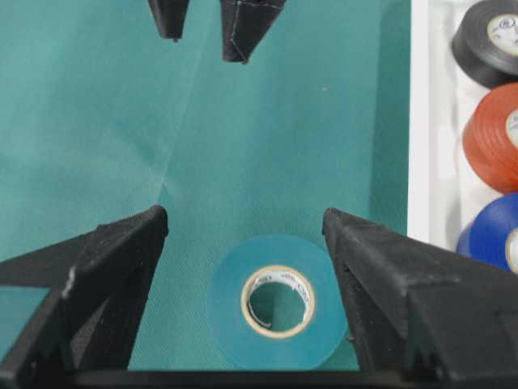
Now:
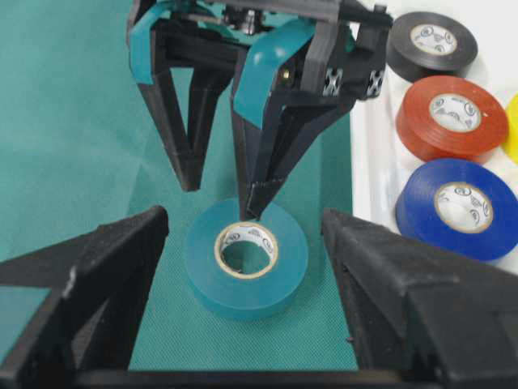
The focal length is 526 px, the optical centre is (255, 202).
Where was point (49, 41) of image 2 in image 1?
[68, 29]
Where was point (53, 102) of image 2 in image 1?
[68, 104]
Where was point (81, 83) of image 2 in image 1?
[101, 82]
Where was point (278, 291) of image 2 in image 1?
[312, 355]
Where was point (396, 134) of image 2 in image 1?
[464, 154]
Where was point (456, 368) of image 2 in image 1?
on the gripper
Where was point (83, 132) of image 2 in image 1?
[101, 142]
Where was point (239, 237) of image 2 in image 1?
[271, 279]
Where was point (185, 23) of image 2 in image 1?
moved
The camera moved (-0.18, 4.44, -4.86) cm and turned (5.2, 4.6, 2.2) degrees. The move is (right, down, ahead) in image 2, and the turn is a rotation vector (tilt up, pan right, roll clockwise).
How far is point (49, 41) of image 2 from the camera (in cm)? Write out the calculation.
In image 1: (68, 29)
Lens distortion: small
With the camera's turn undone = (68, 29) rotated by (-5.2, -4.6, -2.2) degrees = (19, 84)
Parallax in y = 84 - 41 = 43 px
Pixels from centre = 84 - 202 = -118 px
Depth = (focal length · move down - pixels from centre · move ahead) / parallax = (526 · 4.44 - (-118) · (-4.86)) / 43 = (2335.44 - 573.48) / 43 = 1761.96 / 43 = 41.0 cm
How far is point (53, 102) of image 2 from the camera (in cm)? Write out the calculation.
In image 1: (68, 104)
Lens distortion: small
With the camera's turn undone = (68, 104) rotated by (-5.2, -4.6, -2.2) degrees = (19, 159)
Parallax in y = 159 - 102 = 57 px
Pixels from centre = 159 - 202 = -43 px
Depth = (focal length · move down - pixels from centre · move ahead) / parallax = (526 · 4.44 - (-43) · (-4.86)) / 57 = (2335.44 - 208.98) / 57 = 2126.46 / 57 = 37.3 cm
